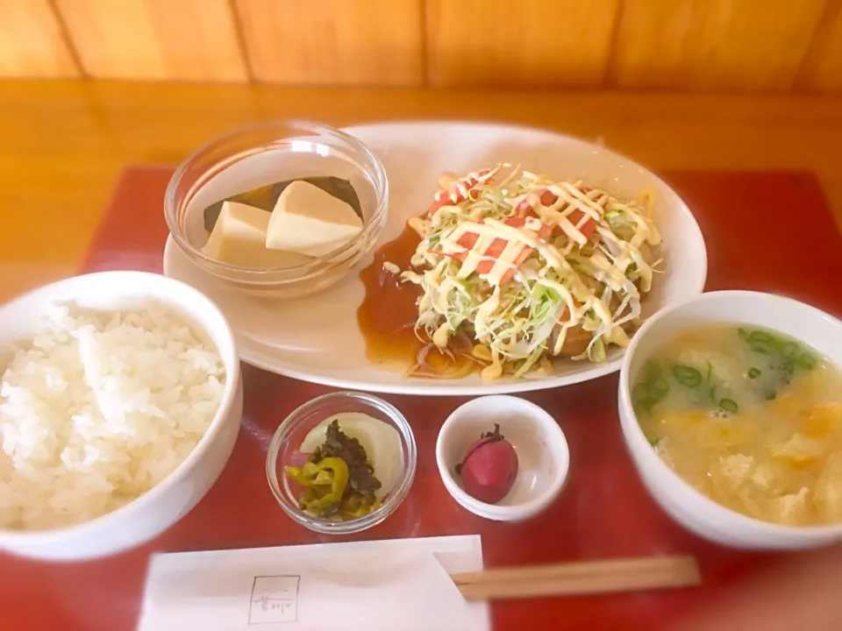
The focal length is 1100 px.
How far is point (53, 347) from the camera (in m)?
0.503
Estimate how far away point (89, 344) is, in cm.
49.4
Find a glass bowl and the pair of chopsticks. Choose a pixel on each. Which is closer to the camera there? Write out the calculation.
Glass bowl: at (266, 168), depth ≈ 60.7 cm
Pair of chopsticks: at (581, 577), depth ≈ 46.5 cm
Depths: 46.5 < 60.7
Answer: pair of chopsticks
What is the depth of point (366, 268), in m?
0.581
